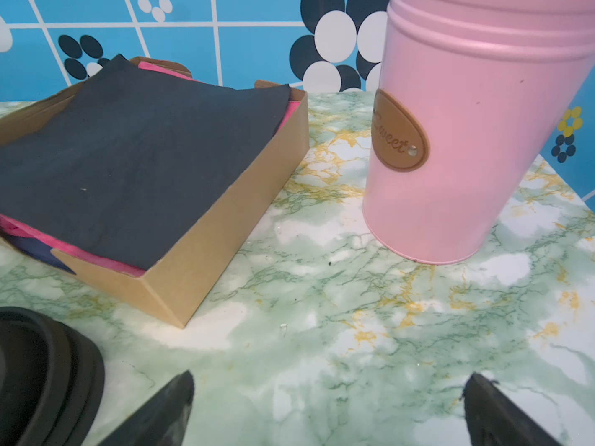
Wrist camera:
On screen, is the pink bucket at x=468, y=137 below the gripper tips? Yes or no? No
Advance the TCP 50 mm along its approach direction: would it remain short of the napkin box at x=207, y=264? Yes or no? Yes
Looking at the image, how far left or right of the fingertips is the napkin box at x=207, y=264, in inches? Left: 2.9 in
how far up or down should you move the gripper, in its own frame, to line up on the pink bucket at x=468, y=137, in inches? Up: 2.5 in
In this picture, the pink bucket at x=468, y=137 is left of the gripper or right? Right
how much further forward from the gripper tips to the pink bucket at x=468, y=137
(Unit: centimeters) About 8.2 cm
